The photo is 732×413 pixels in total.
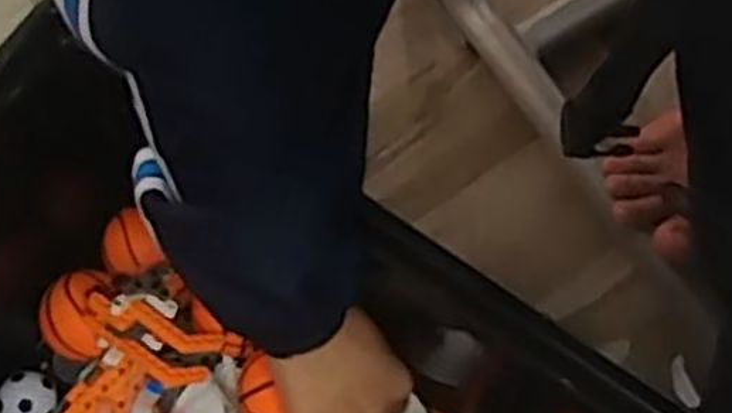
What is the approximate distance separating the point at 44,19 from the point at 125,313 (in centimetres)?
19.2

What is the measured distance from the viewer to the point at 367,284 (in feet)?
1.774

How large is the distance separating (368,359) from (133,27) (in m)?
0.283

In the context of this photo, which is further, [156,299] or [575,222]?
[575,222]

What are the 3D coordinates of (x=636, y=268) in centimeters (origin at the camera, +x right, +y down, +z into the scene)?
(19.3, 4.4, 73.3)

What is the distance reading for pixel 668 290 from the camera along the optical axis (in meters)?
0.726

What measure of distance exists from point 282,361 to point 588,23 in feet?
1.169

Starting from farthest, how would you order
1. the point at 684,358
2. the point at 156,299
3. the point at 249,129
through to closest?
1. the point at 684,358
2. the point at 156,299
3. the point at 249,129

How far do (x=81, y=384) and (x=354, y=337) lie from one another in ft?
0.734

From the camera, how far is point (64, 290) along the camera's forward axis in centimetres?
66.7

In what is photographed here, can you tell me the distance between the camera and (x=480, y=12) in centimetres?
76.3

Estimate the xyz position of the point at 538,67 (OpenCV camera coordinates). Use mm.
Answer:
(131, -106, 775)

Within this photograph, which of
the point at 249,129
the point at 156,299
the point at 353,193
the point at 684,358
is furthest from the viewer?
the point at 684,358

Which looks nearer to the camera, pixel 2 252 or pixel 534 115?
pixel 2 252

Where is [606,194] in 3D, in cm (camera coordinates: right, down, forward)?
(17.4, -0.9, 74.0)

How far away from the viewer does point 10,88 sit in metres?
0.559

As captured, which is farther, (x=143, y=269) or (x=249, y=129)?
(x=143, y=269)

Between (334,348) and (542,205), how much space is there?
8.89 inches

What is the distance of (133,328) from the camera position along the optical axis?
0.649 m

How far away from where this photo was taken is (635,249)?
73.5 cm

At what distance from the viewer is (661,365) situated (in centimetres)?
71.7

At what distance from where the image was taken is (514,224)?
2.433 feet

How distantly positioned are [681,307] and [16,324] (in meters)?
0.474
